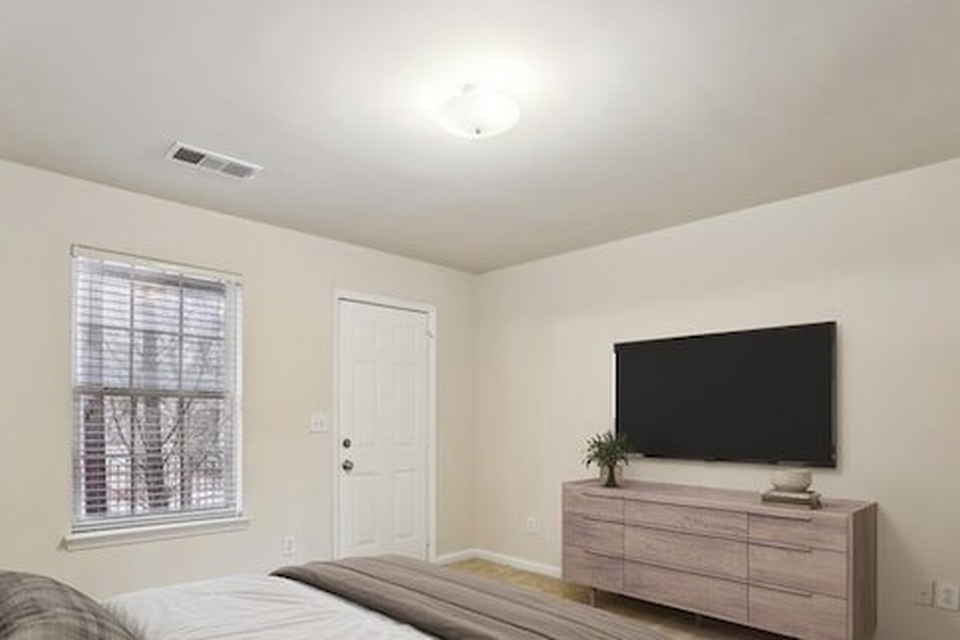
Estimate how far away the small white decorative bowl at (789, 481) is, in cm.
331.4
